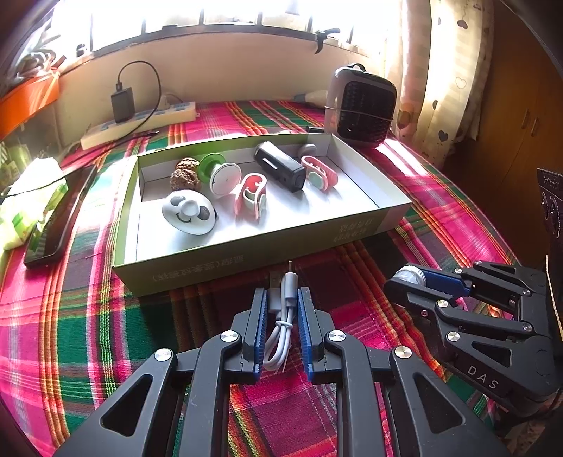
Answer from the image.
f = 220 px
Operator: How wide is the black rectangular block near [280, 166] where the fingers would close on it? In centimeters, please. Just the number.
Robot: 2.7
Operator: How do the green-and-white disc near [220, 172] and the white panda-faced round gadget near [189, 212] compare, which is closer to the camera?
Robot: white panda-faced round gadget
